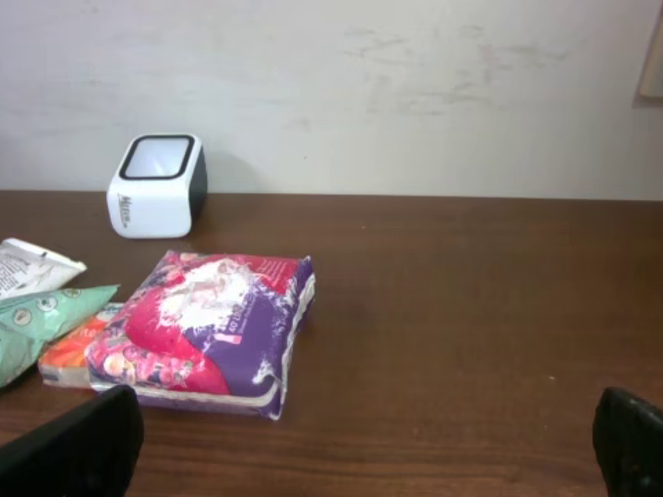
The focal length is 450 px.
Prompt: Someone behind the camera has a finger on the orange packet near <69, 358>. Should I tell them to slide it right or left to reach the red-and-purple pack?
Response: Right.

Prompt: Would the horizontal pixel coordinate of the centre be smaller than that of the mint pouch?
Response: No.

Prompt: If a tool must reach the orange packet near <69, 358> from the side facing the red-and-purple pack, is that left or right, from the camera's view?
Response: Right.

